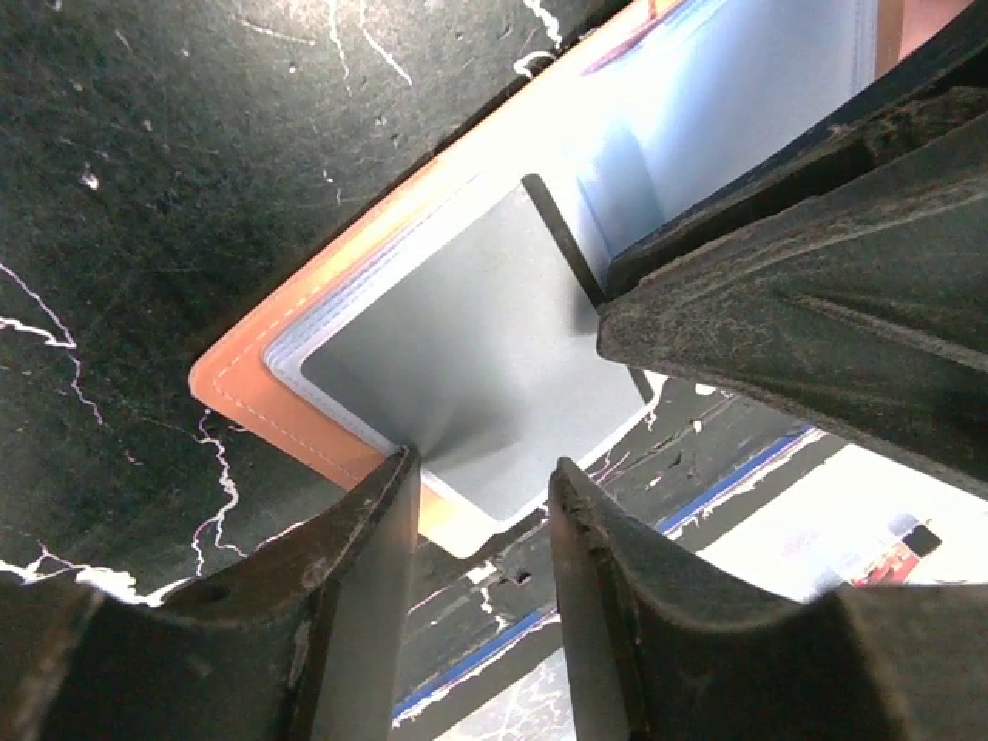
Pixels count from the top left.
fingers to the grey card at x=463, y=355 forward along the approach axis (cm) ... 1
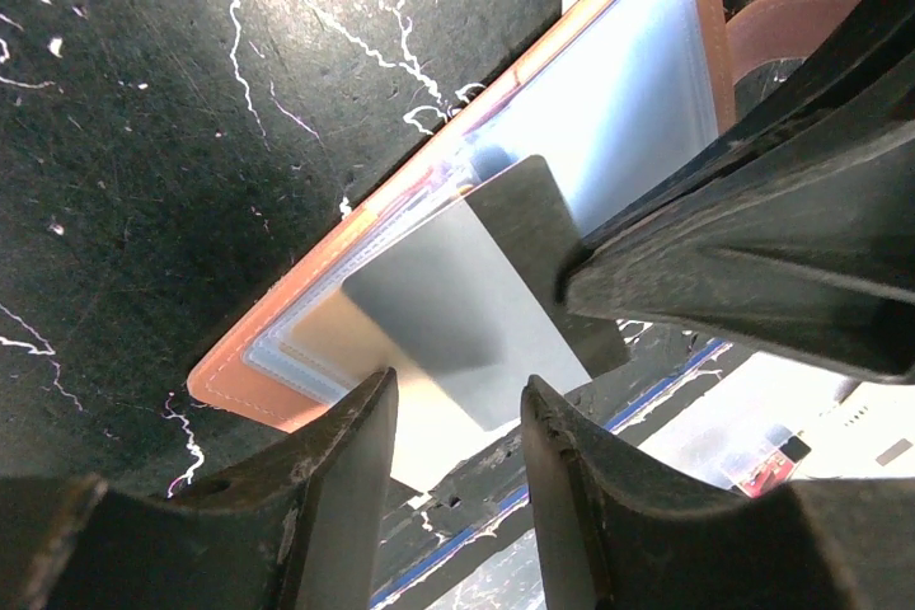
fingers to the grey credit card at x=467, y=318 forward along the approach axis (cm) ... 1
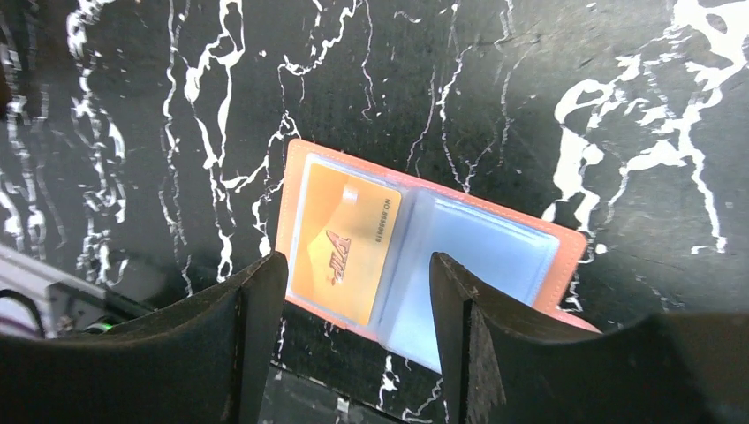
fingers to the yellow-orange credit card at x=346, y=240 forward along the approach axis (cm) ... 5
